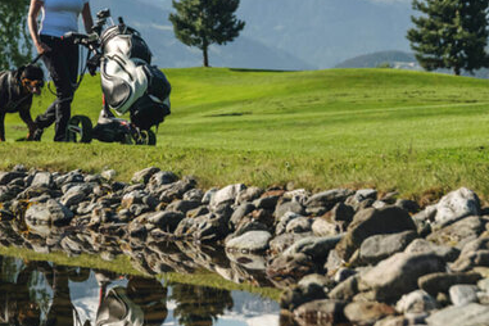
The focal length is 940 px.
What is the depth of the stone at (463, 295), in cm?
807.0
